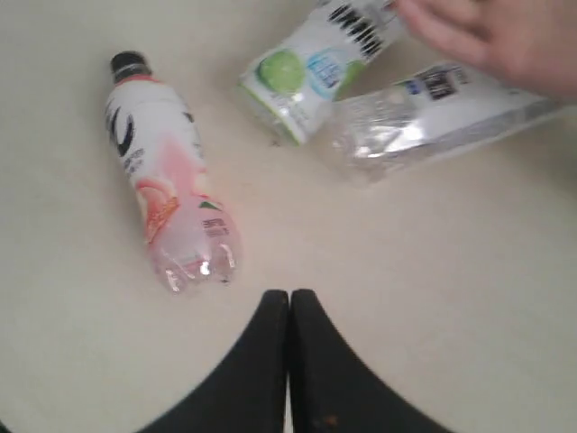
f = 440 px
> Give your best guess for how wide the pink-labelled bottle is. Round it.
I'd estimate 6 cm.
